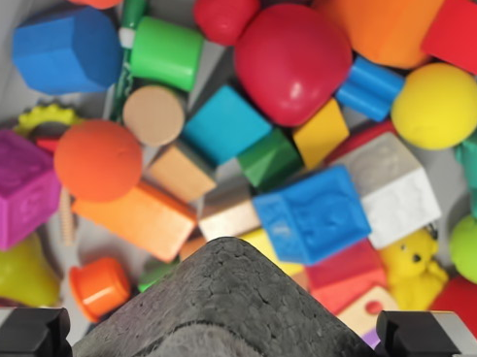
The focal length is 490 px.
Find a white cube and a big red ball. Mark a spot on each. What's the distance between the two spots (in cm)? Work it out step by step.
White cube: pixel (396, 187), depth ≈ 34.8 cm
Big red ball: pixel (293, 61), depth ≈ 31.7 cm
Gap in the image plane ≈ 11.1 cm
Depth gap = 34.8 − 31.7 = 3.1 cm
Total distance = √(gap in the image plane² + depth gap²) = √(11.1² + 3.1²) = 11.5 cm
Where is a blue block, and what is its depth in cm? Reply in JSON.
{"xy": [67, 49], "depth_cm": 31.5}
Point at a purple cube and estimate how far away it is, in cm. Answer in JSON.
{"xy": [2, 185], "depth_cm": 33.4}
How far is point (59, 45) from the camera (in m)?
0.317
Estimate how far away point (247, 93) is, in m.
0.357
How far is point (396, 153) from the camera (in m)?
0.361
